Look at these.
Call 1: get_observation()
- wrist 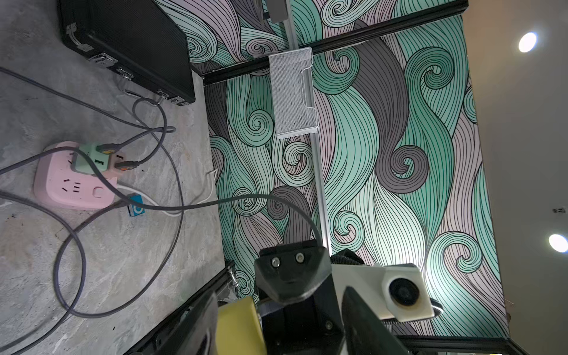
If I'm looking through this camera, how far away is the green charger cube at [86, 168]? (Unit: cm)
Around 31.2 centimeters.
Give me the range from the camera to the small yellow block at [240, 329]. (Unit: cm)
Around 14.3 centimeters.
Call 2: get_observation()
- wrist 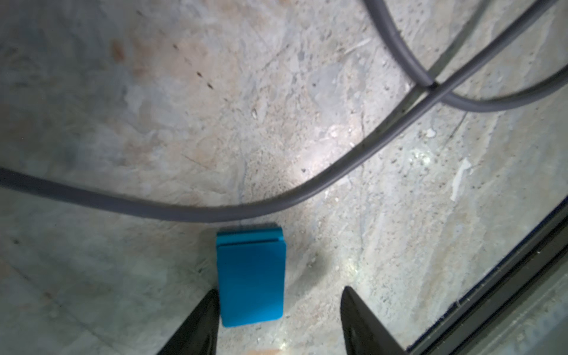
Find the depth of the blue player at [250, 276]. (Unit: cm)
Around 8.4 centimeters.
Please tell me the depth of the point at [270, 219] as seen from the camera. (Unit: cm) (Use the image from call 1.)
Around 81.1 centimeters.
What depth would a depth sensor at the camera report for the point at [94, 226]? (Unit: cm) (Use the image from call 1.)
Around 36.3 centimeters.
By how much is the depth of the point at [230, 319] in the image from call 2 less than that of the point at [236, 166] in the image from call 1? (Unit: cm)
74.9 centimeters.
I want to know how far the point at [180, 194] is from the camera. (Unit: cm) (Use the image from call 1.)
Around 58.7 centimeters.
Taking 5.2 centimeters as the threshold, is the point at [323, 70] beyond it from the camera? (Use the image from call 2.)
Yes.
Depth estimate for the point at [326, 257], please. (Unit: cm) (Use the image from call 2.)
Around 10.5 centimeters.
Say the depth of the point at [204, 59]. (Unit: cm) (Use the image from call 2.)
Around 6.7 centimeters.
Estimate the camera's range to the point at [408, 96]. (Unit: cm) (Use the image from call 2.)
Around 8.7 centimeters.
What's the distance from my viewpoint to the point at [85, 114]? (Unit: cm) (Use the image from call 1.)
Around 37.3 centimeters.
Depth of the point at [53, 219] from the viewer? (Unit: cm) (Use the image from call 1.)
Around 31.0 centimeters.
